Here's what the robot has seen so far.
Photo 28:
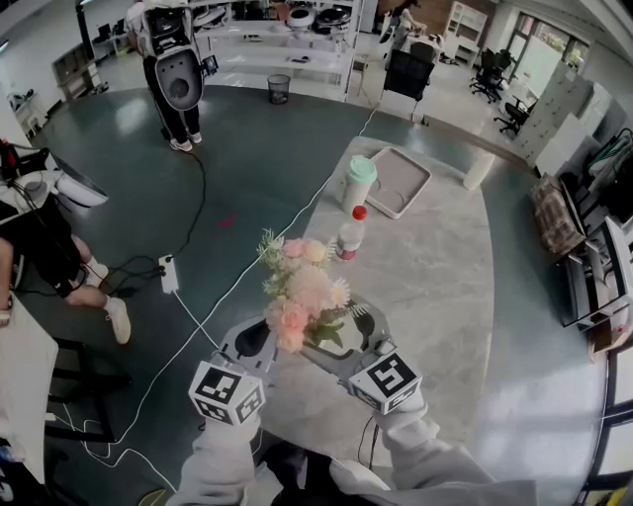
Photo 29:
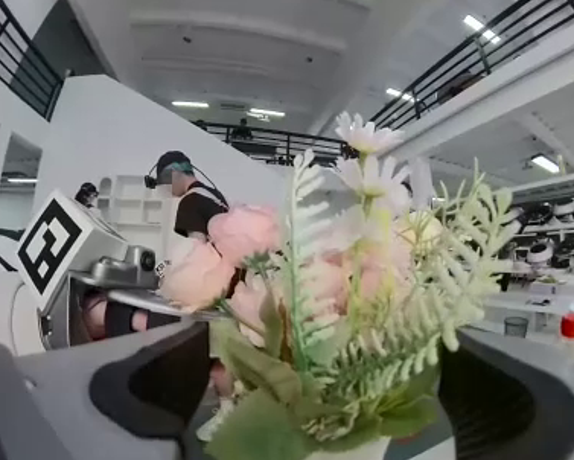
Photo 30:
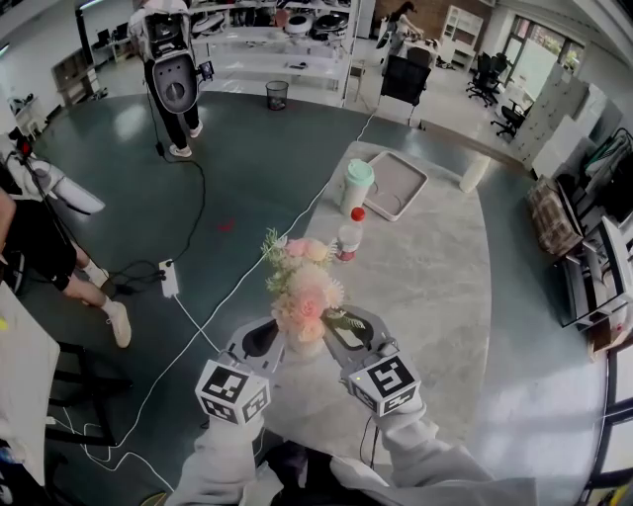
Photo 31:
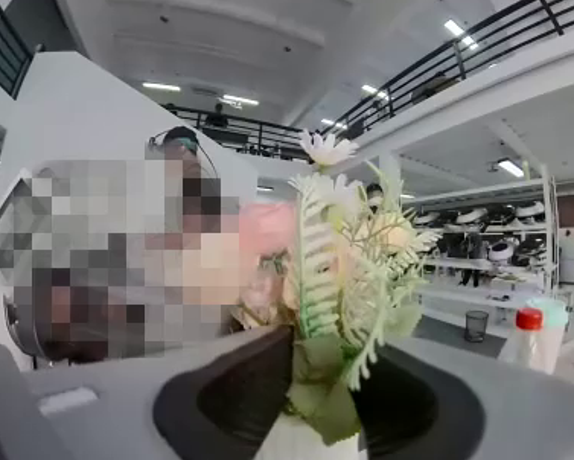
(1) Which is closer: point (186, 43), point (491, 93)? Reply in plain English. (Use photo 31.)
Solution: Should be point (491, 93).
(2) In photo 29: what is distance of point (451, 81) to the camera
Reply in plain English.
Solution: Looks like 2.43 m.
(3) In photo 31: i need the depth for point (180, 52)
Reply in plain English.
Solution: Approximately 5.44 m.
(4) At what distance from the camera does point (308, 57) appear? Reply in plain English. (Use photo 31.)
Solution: 5.64 m from the camera.
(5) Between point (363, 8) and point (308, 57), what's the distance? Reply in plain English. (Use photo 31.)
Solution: They're about 2.26 m apart.
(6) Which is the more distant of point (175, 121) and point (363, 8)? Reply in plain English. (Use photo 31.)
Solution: Point (363, 8) is further.
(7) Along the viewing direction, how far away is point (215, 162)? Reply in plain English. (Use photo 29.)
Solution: 3.36 m, roughly.
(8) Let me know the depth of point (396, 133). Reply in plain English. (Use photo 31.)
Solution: Close to 3.01 m.
